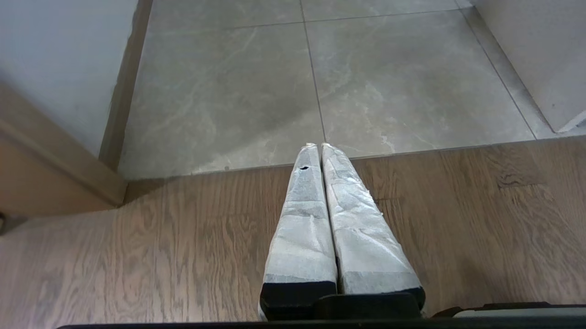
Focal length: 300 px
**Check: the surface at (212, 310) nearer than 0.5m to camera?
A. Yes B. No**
B.

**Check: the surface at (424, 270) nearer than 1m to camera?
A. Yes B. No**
A.

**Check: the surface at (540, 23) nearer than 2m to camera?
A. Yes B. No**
A.

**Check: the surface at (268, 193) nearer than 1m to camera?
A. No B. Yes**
B.

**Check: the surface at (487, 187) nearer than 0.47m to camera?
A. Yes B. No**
B.

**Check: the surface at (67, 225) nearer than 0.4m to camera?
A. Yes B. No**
B.

